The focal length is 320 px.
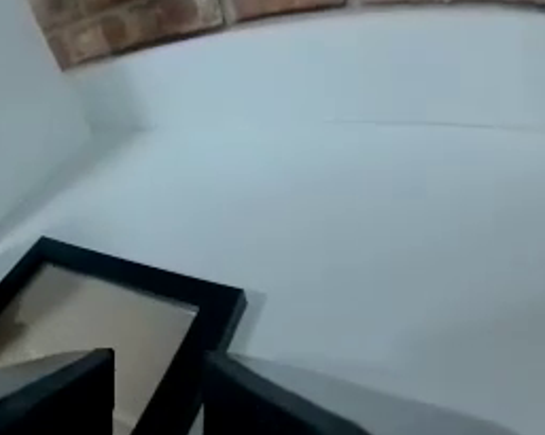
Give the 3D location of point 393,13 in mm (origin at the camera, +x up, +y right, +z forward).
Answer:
(137, 93, 209)

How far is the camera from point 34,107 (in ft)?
0.820

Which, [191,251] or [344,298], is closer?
[344,298]

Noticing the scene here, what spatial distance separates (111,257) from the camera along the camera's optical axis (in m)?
0.182

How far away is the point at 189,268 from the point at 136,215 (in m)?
0.072

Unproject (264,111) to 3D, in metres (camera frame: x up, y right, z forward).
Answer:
(0.092, -0.005, 0.277)

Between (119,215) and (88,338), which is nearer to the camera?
(88,338)

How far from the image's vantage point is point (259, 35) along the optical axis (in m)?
0.236

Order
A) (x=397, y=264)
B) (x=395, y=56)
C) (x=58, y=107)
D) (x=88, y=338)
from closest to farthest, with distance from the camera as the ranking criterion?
(x=88, y=338), (x=397, y=264), (x=395, y=56), (x=58, y=107)

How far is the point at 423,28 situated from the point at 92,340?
0.285 m

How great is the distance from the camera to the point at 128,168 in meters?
0.269

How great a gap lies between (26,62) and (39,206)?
0.151m

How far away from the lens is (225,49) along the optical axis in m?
0.248

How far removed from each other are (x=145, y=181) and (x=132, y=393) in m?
0.171

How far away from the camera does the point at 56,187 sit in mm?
261

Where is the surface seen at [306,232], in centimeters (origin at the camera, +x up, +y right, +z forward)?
(-0.9, 2.0, 20.0)

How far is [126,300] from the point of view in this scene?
166mm

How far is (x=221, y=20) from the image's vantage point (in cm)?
30.4

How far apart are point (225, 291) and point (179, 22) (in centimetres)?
30.2

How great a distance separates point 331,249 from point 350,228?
2.0 cm

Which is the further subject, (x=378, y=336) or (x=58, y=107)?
(x=58, y=107)

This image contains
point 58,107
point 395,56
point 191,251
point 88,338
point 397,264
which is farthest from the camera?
point 58,107

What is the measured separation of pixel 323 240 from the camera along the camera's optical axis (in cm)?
19.4
